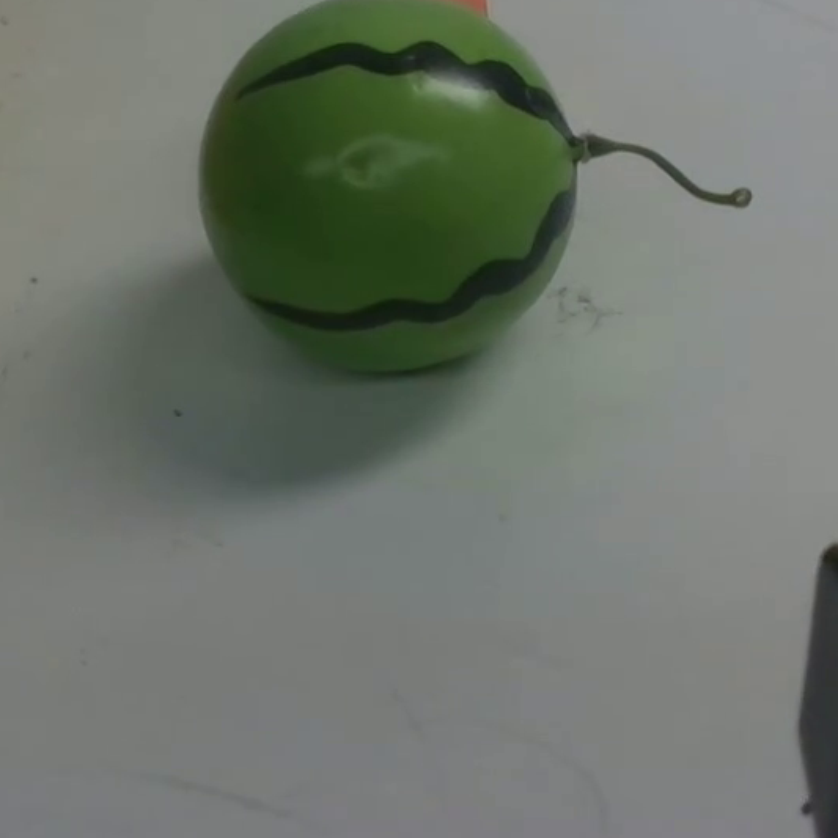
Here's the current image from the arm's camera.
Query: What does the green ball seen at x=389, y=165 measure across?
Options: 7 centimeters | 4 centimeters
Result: 7 centimeters
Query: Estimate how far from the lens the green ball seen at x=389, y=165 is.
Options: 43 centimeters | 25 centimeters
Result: 25 centimeters
